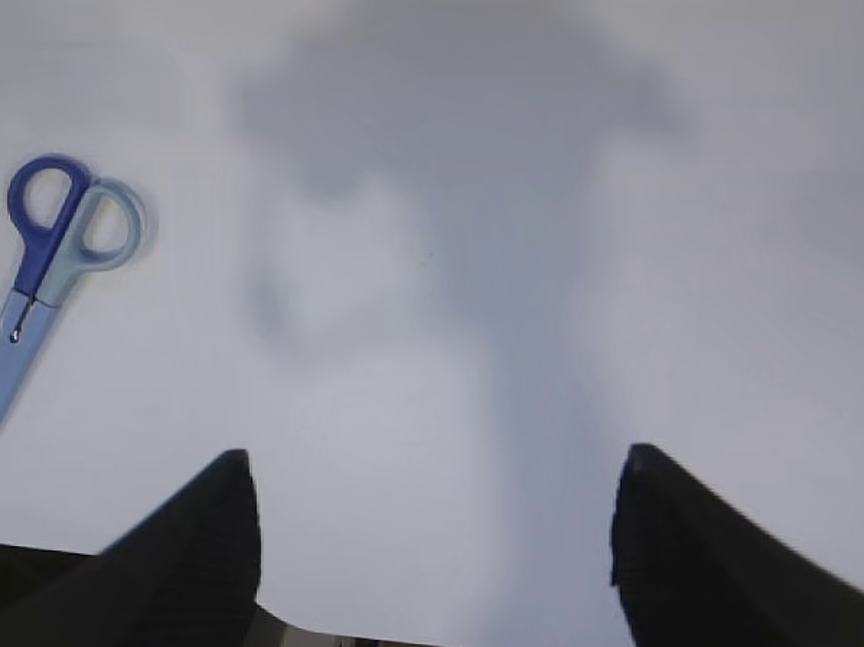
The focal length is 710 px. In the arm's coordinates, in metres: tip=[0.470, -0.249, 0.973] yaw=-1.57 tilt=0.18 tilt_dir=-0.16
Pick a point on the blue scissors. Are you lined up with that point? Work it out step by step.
Blue scissors: at (56, 252)
Where the gripper would land: (412, 272)
Error right in the picture ≈ -0.140 m
Error up in the picture ≈ 0.010 m
Picture right, in the arm's axes = (cos(yaw), sin(yaw)) = (cos(-1.57), sin(-1.57)) = (0.001, -1.000)
Picture up, in the arm's axes = (-sin(yaw), cos(yaw)) = (1.000, 0.001)
Move = error right × picture right + error up × picture up = -0.140 × (0.001, -1.000) + 0.010 × (1.000, 0.001) = (0.010, 0.140) m
Target = tip + move = (0.470, -0.249) + (0.010, 0.140) = (0.480, -0.109) m
Length of the move = √(0.010² + 0.140²) = 0.140 m
Lined up (within 0.02 m)? 0.140 ≥ 0.02, so no
